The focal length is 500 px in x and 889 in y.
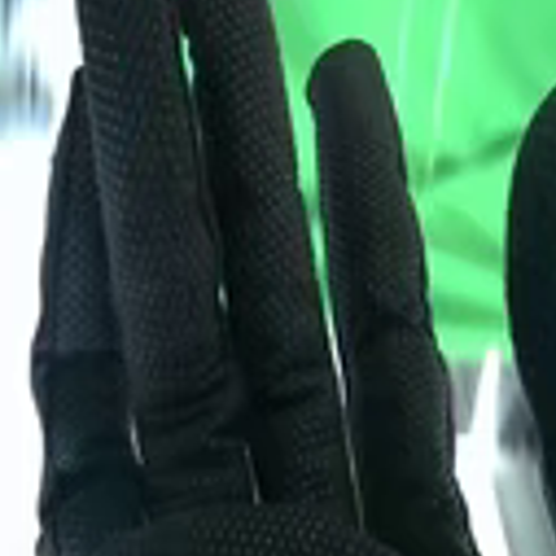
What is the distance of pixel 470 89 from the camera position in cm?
143.3

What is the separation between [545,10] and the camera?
134.3cm

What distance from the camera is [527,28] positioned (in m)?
1.36

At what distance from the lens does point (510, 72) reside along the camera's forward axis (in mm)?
1403

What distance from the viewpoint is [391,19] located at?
1.38 meters

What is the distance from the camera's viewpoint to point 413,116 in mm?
1461
